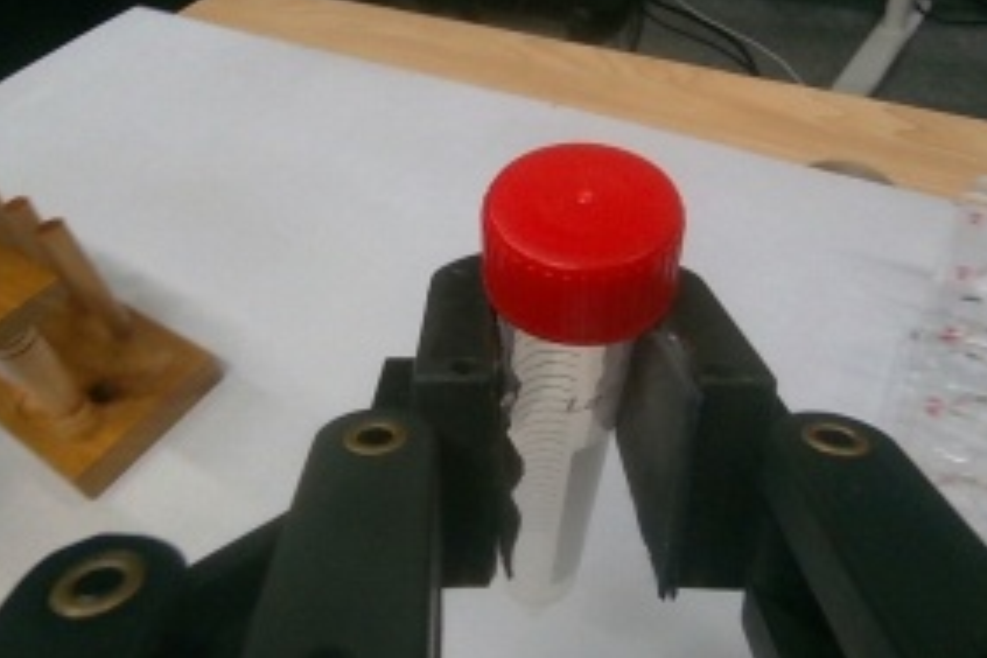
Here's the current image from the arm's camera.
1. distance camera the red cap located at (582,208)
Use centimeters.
7.0 centimeters.
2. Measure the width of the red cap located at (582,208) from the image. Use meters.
0.017 meters.
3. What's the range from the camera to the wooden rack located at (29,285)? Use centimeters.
23.7 centimeters.
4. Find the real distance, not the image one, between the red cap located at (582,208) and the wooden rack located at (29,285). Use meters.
0.226 meters.
